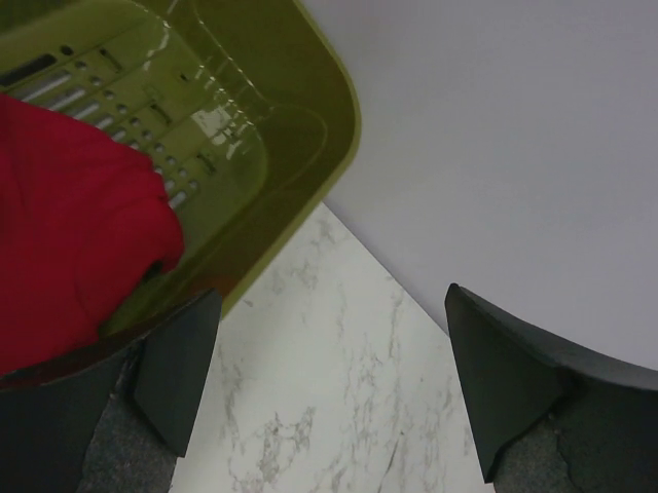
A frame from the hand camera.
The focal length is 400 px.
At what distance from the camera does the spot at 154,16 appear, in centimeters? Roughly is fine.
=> 40
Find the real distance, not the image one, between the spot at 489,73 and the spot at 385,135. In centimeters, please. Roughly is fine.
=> 12
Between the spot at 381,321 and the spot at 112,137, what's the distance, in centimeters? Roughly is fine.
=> 40
